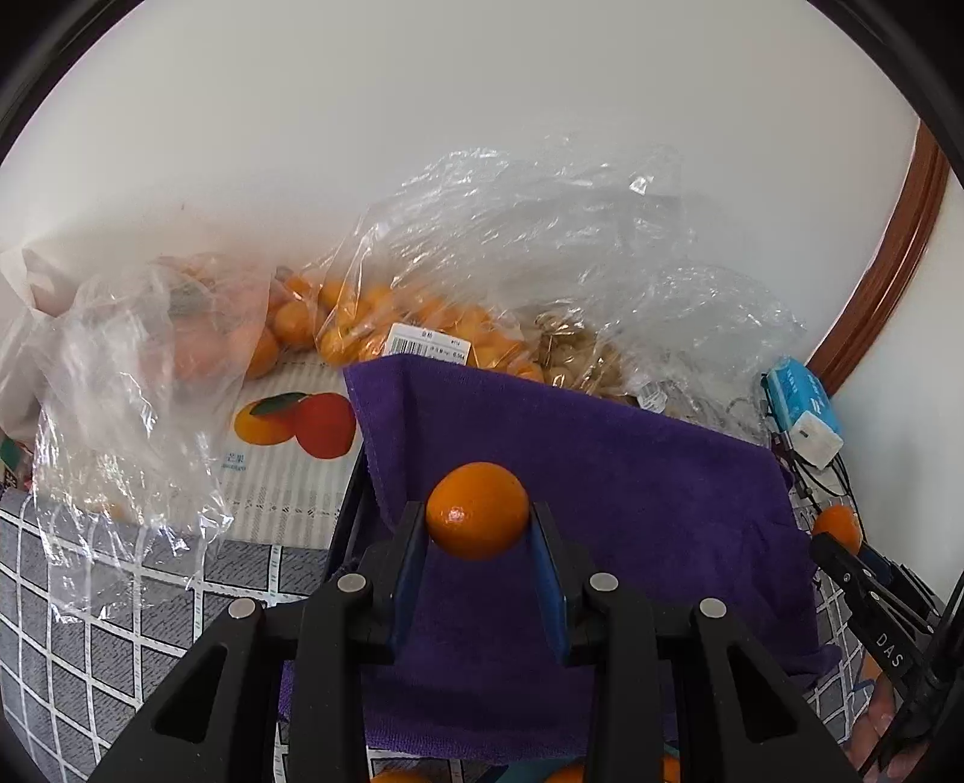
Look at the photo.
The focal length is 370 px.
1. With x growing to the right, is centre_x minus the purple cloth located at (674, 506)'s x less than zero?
yes
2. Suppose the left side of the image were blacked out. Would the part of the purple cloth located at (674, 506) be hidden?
no
